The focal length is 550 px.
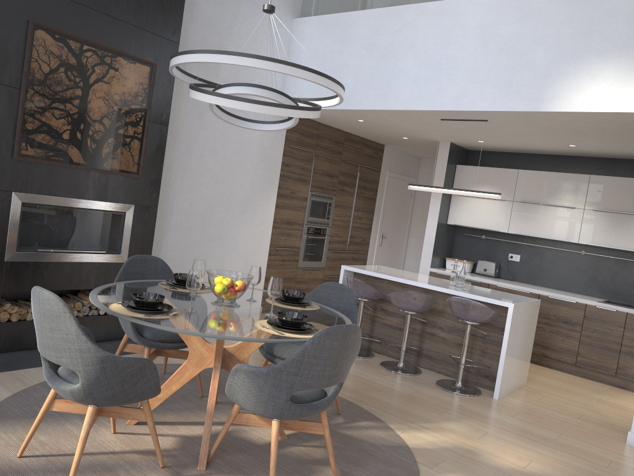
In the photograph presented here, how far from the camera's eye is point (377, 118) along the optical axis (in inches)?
243

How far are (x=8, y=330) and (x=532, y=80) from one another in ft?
15.3

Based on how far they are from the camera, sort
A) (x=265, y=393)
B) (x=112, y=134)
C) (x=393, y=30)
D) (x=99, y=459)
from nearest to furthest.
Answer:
(x=265, y=393), (x=99, y=459), (x=112, y=134), (x=393, y=30)

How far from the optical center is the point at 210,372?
432 centimetres

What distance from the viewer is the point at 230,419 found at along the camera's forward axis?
2839 millimetres

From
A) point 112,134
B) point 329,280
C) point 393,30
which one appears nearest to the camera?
point 112,134

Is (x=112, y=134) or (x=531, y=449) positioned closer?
(x=531, y=449)

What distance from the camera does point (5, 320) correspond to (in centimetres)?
409

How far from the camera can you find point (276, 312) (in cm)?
323

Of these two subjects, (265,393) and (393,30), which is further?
(393,30)

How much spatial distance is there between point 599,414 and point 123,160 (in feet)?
15.2

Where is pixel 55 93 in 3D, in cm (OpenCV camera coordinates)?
(-195, -107, 409)

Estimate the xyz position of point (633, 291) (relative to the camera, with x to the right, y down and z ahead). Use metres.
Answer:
(3.61, 0.61, 6.26)

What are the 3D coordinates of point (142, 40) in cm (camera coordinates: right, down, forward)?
(-146, -165, 460)

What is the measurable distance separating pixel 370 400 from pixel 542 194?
3747mm

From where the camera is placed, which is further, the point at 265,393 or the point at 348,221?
the point at 348,221

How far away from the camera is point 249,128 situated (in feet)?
11.2

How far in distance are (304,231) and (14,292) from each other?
3.62 m

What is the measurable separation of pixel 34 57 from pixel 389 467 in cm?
366

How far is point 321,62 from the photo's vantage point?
6132 mm

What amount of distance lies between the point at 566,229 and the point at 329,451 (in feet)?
15.5

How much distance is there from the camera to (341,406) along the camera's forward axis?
4.00 metres

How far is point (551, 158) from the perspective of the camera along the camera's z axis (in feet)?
22.6
